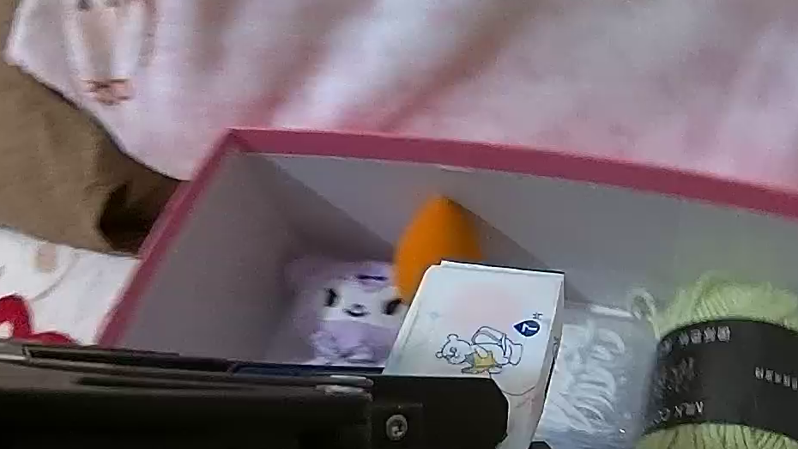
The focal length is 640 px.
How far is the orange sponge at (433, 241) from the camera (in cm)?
27.8
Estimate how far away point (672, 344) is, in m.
0.23
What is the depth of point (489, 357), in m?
0.16
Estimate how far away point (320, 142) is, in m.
0.27
